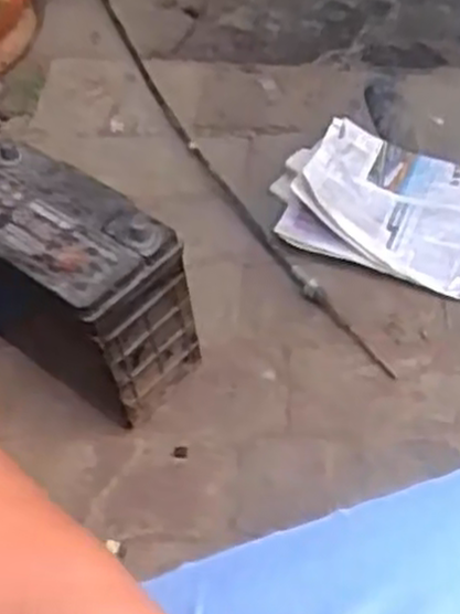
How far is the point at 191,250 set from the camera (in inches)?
42.43

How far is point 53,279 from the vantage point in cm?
79.1

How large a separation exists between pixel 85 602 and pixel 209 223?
904 millimetres

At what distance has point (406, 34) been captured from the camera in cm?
125.0

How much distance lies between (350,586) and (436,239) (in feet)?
2.44

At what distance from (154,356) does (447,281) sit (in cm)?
35.4

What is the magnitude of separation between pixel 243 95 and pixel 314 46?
132 millimetres

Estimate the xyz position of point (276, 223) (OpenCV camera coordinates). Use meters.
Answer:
(0.058, -0.099, 1.036)

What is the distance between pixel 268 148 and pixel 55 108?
0.35 m

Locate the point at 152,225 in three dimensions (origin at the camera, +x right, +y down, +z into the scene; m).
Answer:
(-0.071, -0.074, 0.803)

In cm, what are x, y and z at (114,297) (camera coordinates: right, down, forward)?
(-10.4, -0.7, 77.6)

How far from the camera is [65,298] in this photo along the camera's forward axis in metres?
0.78

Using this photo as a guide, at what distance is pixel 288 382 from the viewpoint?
92.3 centimetres

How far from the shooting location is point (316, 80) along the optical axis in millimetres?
1258

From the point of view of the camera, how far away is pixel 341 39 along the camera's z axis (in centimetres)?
127.5

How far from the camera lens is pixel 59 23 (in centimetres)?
144.6

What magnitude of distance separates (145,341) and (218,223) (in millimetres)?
296

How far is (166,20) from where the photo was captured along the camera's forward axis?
4.520ft
